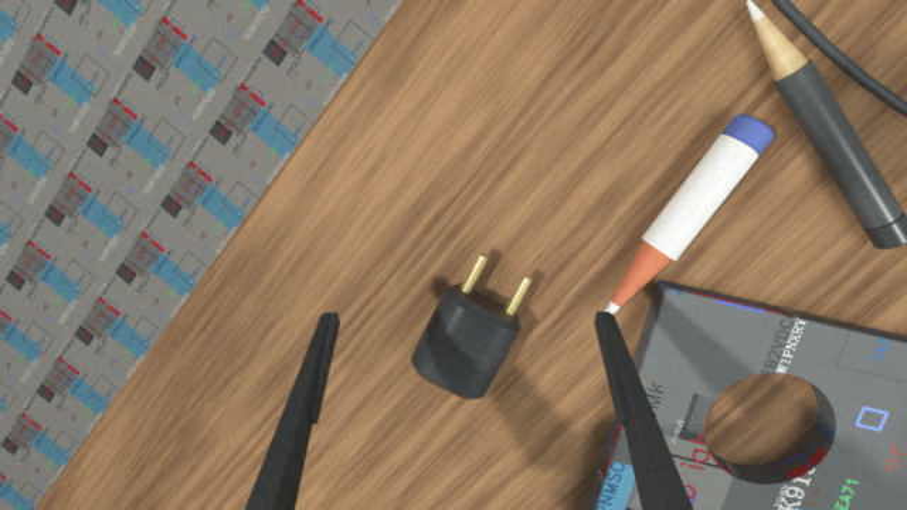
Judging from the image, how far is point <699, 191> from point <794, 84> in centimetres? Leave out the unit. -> 4.6
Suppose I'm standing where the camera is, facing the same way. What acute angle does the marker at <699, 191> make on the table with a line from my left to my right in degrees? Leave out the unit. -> 57
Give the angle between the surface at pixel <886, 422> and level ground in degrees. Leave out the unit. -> 0
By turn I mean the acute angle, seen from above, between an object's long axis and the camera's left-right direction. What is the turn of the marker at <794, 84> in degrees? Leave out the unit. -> 54
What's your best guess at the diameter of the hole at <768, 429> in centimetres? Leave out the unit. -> 4.8
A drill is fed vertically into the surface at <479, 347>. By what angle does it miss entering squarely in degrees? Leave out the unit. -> 1
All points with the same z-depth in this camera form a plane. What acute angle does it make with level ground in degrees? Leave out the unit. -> 14
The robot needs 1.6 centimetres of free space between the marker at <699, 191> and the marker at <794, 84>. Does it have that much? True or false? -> False.
